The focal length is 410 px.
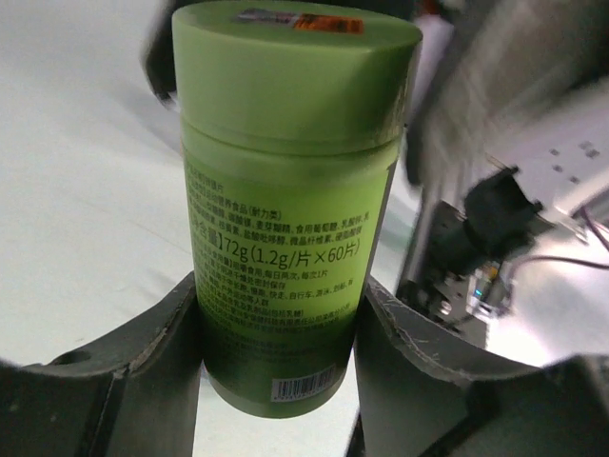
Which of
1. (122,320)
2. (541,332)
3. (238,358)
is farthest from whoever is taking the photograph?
(541,332)

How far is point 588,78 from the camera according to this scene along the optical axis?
8.9cm

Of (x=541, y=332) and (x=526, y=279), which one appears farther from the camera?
(x=526, y=279)

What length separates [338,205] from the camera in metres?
0.086

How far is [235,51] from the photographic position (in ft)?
0.220

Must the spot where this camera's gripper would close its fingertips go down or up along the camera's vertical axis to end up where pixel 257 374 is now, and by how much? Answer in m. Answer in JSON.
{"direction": "down", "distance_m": 0.021}

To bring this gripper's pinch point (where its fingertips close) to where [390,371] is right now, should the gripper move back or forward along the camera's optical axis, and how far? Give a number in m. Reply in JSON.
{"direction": "back", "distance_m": 0.054}

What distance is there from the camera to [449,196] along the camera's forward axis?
0.632 metres

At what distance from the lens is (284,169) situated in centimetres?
7.9

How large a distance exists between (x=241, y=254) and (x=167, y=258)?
319 mm

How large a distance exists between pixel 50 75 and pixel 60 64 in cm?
2.4

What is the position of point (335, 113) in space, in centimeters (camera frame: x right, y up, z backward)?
(0.5, 2.0, -7.3)

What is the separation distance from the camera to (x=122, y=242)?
1.241ft

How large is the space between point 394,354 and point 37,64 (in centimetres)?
52.9

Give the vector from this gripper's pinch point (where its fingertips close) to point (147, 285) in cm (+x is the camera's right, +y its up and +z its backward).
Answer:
(-13.6, -3.2, -21.7)

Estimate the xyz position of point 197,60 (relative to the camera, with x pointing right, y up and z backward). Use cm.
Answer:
(-1.9, 3.0, -7.2)

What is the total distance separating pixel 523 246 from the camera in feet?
1.446

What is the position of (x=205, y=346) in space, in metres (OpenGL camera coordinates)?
(-0.029, -0.035, -0.119)

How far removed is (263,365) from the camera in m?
0.109

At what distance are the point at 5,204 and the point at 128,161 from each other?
12.2 cm

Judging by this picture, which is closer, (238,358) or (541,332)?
(238,358)

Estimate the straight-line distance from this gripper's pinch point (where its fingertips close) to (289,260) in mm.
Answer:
59

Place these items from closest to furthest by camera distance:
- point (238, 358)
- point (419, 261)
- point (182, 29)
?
point (182, 29)
point (238, 358)
point (419, 261)

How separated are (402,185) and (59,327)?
469 millimetres

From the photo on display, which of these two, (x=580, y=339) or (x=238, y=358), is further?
(x=580, y=339)

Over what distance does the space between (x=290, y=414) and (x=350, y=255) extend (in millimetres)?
56

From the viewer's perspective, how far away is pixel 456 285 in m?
0.521
